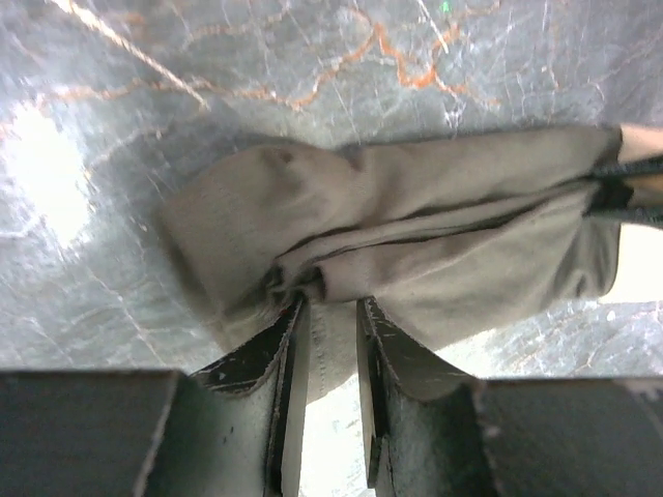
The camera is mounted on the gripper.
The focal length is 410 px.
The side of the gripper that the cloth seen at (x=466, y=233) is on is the right.
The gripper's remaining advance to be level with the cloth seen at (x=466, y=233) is 0.030 metres.
